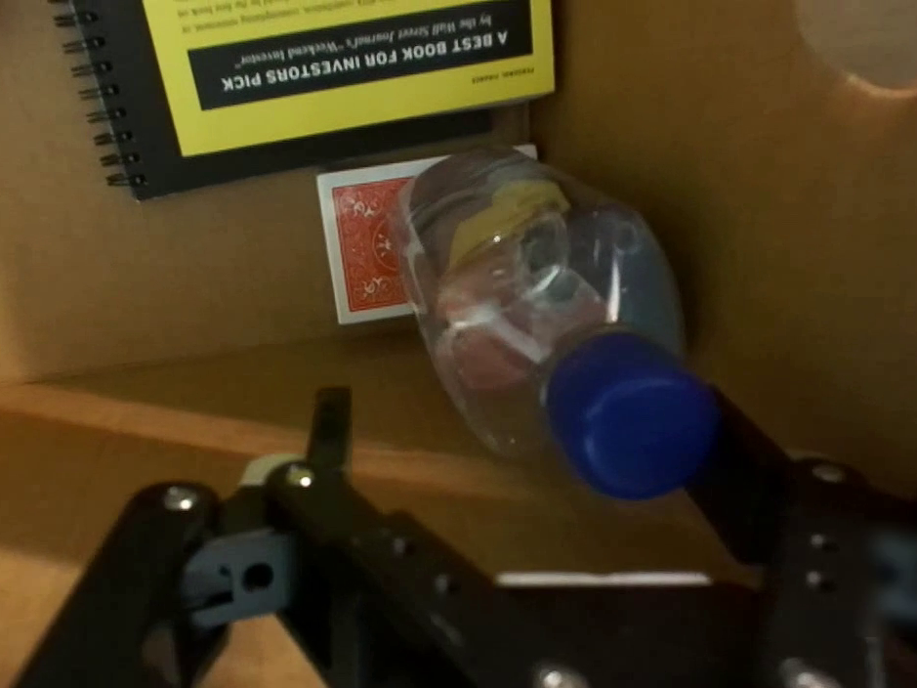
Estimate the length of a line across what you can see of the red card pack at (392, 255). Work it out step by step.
Actual size ~ 6.5 cm
Edge pixels: (379, 165), (402, 315)
Size in the image = sqrt((402 - 379)**2 + (315 - 165)**2) = 152 px
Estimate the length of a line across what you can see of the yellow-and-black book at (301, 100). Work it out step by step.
Actual size ~ 16.9 cm
Edge pixels: (87, 100), (529, 100)
Size in the image = 529 - 87 = 442 px
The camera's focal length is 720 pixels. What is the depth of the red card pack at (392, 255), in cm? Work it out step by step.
Depth = focal length * actual size / size in the image = 720 * 6.5 / 152 = 30.8 cm
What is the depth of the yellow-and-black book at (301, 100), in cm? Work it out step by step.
Depth = focal length * actual size / size in the image = 720 * 16.9 / 442 = 27.5 cm
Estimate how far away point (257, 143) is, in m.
0.259
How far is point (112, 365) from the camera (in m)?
0.320
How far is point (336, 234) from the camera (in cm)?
29.7
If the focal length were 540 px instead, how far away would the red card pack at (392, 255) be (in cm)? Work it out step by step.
Depth = focal length * actual size / size in the image = 540 * 6.5 / 152 = 23.1 cm
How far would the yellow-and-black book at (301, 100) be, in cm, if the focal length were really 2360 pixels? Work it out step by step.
Depth = focal length * actual size / size in the image = 2360 * 16.9 / 442 = 90.2 cm
